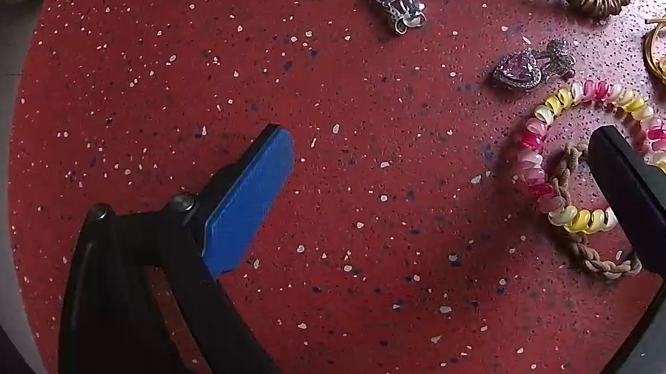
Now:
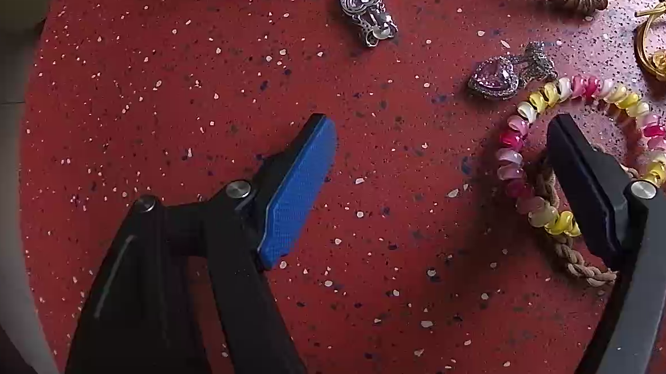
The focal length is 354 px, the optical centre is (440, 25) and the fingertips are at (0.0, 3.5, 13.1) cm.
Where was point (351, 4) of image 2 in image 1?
out of view
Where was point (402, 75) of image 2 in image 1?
[429, 63]
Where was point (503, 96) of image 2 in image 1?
[526, 88]
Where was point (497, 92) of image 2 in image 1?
[521, 83]
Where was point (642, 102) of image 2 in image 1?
[647, 105]
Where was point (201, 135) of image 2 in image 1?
[217, 113]
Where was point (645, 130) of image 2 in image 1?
[649, 132]
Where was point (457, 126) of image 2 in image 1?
[481, 115]
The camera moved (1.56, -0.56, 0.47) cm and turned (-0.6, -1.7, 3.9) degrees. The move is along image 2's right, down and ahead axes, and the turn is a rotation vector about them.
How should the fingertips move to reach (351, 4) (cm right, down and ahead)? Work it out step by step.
Match in image 1: out of view, so can't triangulate
Depth: about 14.5 cm
Right of the camera = (x - centre x) * depth / focal length = (351 - 440) * 14.5 / 354 = -3.6 cm
Down from the camera = (y - centre y) * depth / focal length = (4 - 25) * 14.5 / 354 = -0.9 cm
From the fingertips = (right, down, depth) - fingertips = (-3.6, -0.9, 14.5) - (0.0, 3.5, 13.1) = (-3.6, -4.4, 1.4) cm
Would closing now pinch that exact spot? no
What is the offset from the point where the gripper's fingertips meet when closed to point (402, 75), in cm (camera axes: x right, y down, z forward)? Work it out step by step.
Match in image 1: (429, 63)
Lens distortion: small
Without the rotation = (429, 63) rotated by (0.6, 1.7, -3.9) degrees = (442, 60)
Disparity in x = 442 - 402 = 40 px
Pixels from centre = 442 - 440 = 2 px
Depth = (focal length * move right - pixels from centre * move ahead) / disparity = (354 * 1.56 - 2 * 0.47) / 40 = (552.24 - 0.94) / 40 = 551.3 / 40 = 13.8 cm
Right of the camera = (x - centre x) * depth / focal length = (402 - 440) * 13.8 / 354 = -1.5 cm
Down from the camera = (y - centre y) * depth / focal length = (75 - 25) * 13.8 / 354 = 1.9 cm
From the fingertips = (right, down, depth) - fingertips = (-1.5, 1.9, 13.8) - (0.0, 3.5, 13.1) = (-1.5, -1.6, 0.7) cm
Would closing now pinch that exact spot? maybe
